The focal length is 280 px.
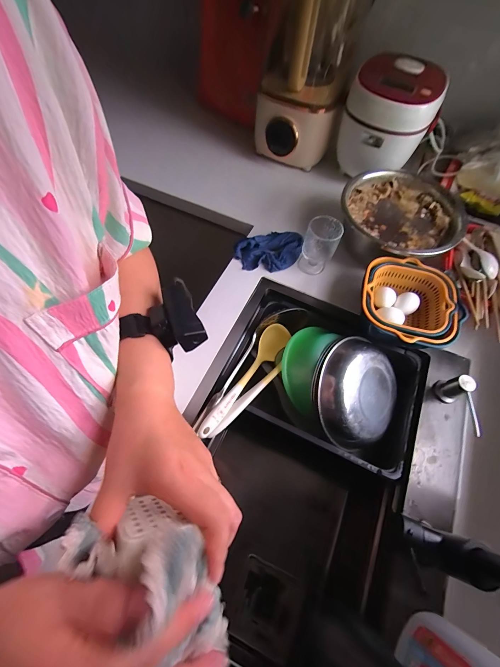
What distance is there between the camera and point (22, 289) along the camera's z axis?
0.571 feet

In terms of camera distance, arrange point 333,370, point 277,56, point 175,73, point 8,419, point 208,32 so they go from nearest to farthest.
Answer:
point 8,419, point 333,370, point 277,56, point 208,32, point 175,73

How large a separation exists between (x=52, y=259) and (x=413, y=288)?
0.615 m

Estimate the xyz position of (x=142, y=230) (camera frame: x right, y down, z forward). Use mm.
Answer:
(-122, -116, 317)

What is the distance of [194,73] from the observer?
0.987 metres

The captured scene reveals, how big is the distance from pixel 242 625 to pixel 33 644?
1.828ft

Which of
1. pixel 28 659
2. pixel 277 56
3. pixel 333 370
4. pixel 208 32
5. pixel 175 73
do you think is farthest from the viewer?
pixel 175 73

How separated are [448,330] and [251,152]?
2.501 feet

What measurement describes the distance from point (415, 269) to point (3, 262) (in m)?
0.617

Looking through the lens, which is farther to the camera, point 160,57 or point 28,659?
point 160,57

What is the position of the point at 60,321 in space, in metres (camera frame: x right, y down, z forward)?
(-0.133, -0.008, 0.198)

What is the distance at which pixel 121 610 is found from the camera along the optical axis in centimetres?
16.8

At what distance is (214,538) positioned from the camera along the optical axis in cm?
20.1

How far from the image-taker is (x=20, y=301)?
0.575ft

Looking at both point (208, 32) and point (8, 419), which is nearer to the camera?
point (8, 419)

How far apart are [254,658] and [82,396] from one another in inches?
24.40

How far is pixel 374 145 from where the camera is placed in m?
0.672

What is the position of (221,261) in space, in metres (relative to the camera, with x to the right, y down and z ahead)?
(-0.082, -0.206, 0.804)

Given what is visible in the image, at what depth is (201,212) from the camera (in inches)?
29.14

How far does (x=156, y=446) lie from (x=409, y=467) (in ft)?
1.457

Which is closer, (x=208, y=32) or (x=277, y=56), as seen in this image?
(x=277, y=56)

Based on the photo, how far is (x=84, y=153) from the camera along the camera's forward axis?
0.191 metres

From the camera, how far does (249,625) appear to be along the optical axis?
537 millimetres
